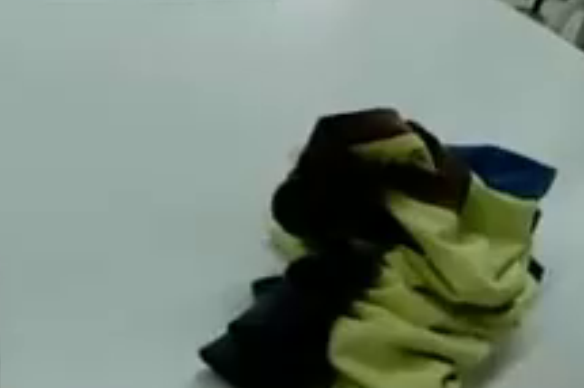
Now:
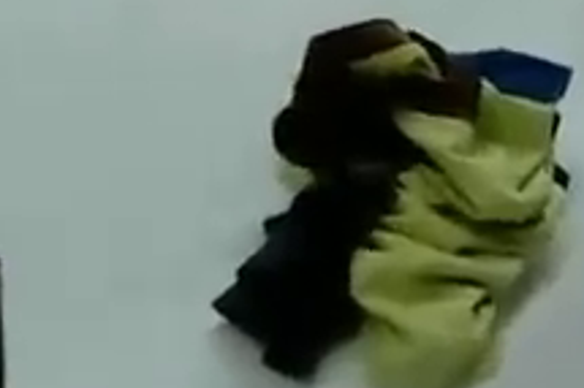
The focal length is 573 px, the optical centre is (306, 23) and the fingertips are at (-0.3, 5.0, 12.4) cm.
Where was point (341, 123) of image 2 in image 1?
[336, 200]
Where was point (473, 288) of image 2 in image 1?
[443, 364]
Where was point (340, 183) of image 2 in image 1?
[330, 254]
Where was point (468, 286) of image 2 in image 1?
[438, 361]
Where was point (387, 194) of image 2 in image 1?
[371, 269]
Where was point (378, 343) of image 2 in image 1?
out of view
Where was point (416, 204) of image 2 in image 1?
[398, 282]
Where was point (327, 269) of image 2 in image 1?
[310, 332]
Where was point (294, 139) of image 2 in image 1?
[291, 210]
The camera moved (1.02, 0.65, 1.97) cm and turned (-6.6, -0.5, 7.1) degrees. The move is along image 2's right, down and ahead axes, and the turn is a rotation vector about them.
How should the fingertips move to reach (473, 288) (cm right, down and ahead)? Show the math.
Match in image 1: (443, 364)
Lens distortion: too large to triangulate
Depth ~ 22.3 cm
Right of the camera ~ 7.3 cm
Down from the camera ~ 11.6 cm
Offset = (right, down, depth) - fingertips = (7.3, 11.6, 22.3) - (-0.3, 5.0, 12.4) = (7.6, 6.6, 9.9) cm
Between the fingers? no
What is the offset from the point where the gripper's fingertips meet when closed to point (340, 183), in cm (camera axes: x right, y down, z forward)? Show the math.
Match in image 1: (330, 254)
Lens distortion: too large to triangulate
Depth ~ 24.3 cm
Right of the camera ~ 1.5 cm
Down from the camera ~ 7.0 cm
Offset = (right, down, depth) - fingertips = (1.5, 7.0, 24.3) - (-0.3, 5.0, 12.4) = (1.8, 2.0, 11.9) cm
Between the fingers? no
